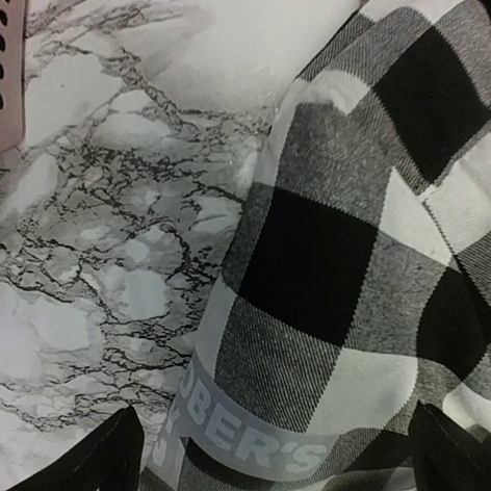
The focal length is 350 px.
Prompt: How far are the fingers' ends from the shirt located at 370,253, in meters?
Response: roughly 0.059 m

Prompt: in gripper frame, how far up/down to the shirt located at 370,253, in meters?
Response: up: 0.044 m

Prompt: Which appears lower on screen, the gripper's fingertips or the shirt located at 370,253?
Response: the gripper's fingertips

